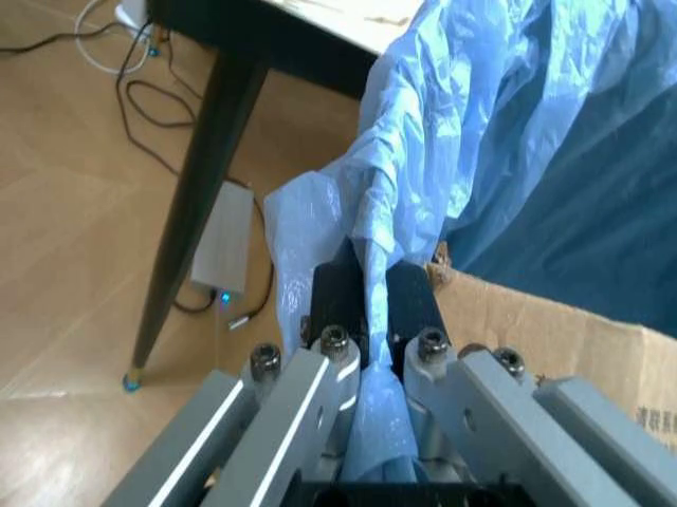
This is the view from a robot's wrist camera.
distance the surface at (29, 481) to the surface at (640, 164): 90.3 centimeters.
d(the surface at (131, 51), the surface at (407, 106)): 116.9 centimeters.
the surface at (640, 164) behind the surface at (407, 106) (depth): 5.6 centimeters.
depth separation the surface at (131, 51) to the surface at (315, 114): 32.3 centimeters.
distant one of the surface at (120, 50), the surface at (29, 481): The surface at (120, 50).
